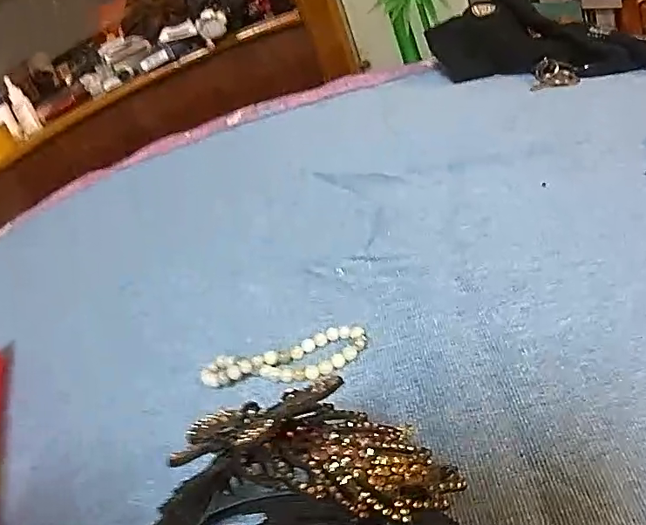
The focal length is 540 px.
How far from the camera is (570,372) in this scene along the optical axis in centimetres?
17.0

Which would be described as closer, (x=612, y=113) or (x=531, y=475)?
(x=531, y=475)

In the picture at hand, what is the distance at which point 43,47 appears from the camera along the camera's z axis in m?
0.83

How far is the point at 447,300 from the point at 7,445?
9.72 inches

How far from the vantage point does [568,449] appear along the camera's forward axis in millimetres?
145

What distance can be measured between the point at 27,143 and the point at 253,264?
639mm

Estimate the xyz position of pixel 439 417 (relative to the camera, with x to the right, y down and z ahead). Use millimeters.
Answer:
(40, 52, 173)

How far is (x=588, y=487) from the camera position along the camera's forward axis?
13.2 centimetres

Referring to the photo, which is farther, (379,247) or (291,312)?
(379,247)

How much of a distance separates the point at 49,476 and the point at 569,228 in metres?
0.28

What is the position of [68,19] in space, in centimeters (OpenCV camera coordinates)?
(-44.7, -45.4, 80.4)

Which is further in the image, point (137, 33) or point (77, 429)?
point (137, 33)

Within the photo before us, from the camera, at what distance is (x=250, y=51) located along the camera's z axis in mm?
708

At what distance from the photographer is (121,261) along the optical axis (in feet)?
1.25

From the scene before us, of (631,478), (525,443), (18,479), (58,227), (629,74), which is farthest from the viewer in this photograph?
(58,227)

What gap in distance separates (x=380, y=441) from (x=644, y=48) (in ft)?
1.49

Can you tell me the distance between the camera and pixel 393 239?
0.28 m

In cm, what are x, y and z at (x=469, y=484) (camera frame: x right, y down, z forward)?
(4.4, 6.6, 14.8)

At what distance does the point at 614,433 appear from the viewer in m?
0.14

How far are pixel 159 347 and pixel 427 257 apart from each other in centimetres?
14.3

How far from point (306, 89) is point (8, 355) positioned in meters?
0.55

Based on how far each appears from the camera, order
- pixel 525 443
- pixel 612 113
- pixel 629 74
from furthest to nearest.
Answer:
pixel 629 74, pixel 612 113, pixel 525 443

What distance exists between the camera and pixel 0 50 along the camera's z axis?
32.57 inches
